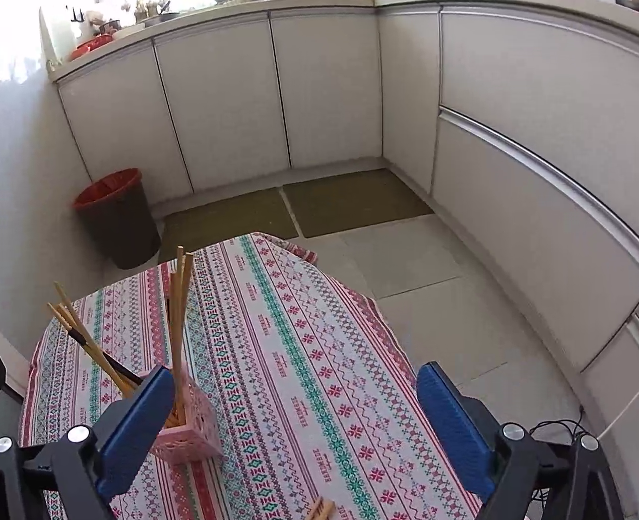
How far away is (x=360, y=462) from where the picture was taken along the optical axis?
27.9cm

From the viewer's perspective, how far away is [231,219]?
3.755 feet

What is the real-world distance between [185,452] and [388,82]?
1.25m

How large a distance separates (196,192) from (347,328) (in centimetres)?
100.1

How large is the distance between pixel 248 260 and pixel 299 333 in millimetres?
183

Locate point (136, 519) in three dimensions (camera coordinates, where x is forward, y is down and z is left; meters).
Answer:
(0.212, 0.295, 0.205)

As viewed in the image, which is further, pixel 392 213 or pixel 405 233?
pixel 392 213

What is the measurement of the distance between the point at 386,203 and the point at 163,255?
847 millimetres

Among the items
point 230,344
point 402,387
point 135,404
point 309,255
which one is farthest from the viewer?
point 309,255

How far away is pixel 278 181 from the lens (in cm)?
126.9

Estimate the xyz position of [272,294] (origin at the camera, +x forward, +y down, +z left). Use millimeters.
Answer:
(479, 53, 73)

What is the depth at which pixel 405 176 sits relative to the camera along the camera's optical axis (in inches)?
47.70

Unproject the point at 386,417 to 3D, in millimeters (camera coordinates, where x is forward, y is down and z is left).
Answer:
(316, 178, -79)

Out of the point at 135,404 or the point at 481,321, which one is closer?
the point at 135,404

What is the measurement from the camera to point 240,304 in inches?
18.25

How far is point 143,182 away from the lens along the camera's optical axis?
1.07 metres

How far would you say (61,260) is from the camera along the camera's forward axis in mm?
702

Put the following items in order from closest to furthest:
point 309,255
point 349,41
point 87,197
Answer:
point 309,255, point 87,197, point 349,41

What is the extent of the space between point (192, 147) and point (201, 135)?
2.32 inches

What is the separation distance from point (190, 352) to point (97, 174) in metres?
1.01

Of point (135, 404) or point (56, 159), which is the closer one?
point (135, 404)

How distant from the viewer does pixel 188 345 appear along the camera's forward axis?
41.0cm

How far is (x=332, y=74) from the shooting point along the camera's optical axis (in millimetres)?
1017
